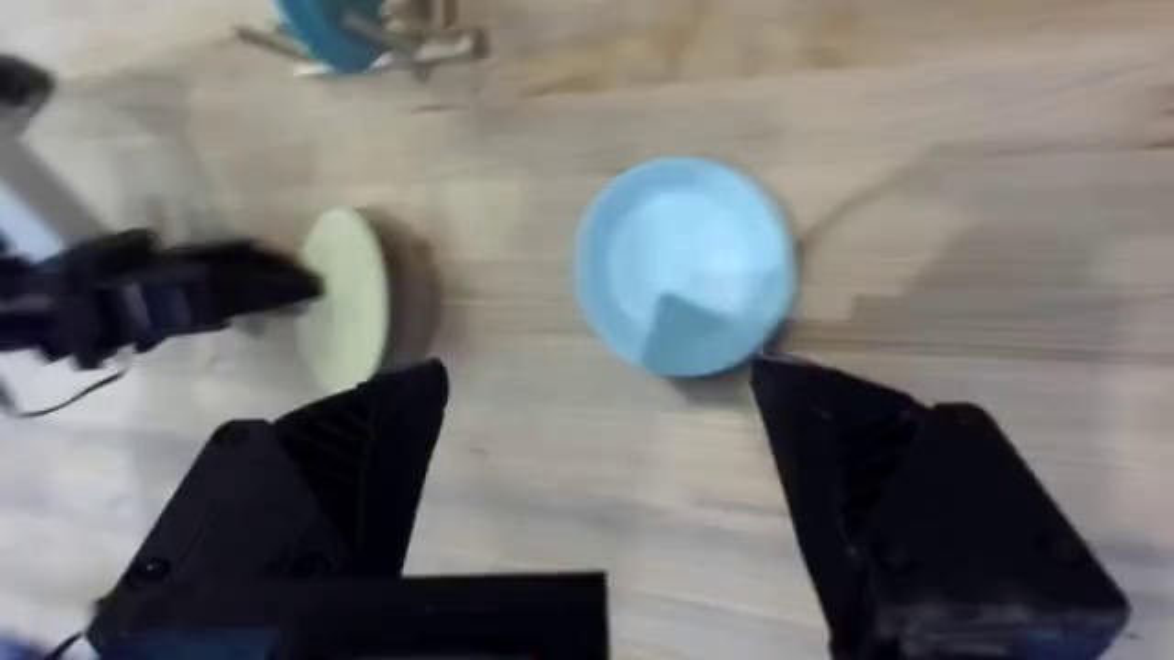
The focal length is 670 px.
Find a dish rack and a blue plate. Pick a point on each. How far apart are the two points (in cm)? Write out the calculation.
Dish rack: at (391, 28), depth ~ 36.7 cm
Blue plate: at (685, 263), depth ~ 34.8 cm
Offset in the image plane ~ 20.5 cm
Depth offset = 36.7 - 34.8 = 1.9 cm
Straight-line distance = sqrt(offset in the image plane**2 + depth offset**2) = sqrt(20.5**2 + 1.9**2) = 20.6 cm
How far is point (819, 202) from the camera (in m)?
0.327
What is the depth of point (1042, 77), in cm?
29.0
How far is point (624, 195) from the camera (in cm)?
35.5
